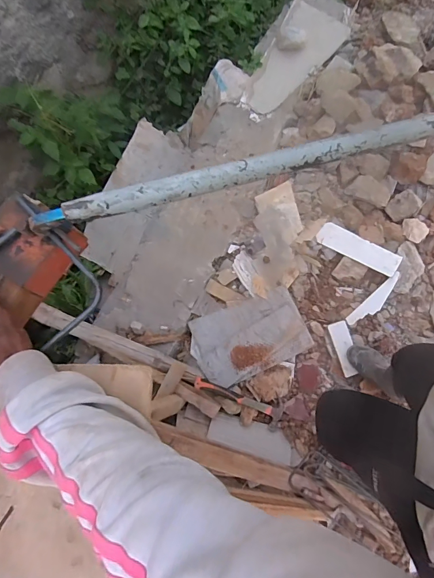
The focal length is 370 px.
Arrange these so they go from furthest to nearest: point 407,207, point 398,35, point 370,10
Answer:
point 370,10 > point 398,35 > point 407,207

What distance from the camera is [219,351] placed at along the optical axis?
1393 millimetres

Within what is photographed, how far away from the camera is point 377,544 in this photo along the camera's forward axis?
3.760 feet

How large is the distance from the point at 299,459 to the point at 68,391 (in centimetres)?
109.8

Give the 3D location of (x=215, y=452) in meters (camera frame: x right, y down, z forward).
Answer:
(0.000, 0.455, 1.063)

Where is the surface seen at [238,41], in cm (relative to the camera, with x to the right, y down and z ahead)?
(12.0, -130.1, 189.9)

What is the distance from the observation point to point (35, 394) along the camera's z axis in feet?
1.14

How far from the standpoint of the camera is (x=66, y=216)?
0.42 meters

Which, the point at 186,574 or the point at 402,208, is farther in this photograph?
the point at 402,208

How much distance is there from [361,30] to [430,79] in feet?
1.34

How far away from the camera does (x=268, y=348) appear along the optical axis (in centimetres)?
138.6

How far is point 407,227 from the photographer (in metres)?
1.38

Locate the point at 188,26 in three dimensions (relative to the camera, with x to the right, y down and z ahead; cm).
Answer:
(-12.5, -118.4, 164.9)

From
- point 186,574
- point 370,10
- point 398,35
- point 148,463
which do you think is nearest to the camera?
point 186,574

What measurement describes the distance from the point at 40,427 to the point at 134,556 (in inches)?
5.52

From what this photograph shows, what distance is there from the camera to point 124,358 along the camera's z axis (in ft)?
4.56

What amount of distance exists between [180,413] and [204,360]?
19.7 cm

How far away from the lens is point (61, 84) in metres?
1.58

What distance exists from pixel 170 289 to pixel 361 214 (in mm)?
825

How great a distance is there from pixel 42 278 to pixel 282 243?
1077 mm

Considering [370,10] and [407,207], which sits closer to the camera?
[407,207]

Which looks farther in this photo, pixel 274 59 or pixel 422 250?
pixel 274 59

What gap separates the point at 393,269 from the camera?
1.34 m
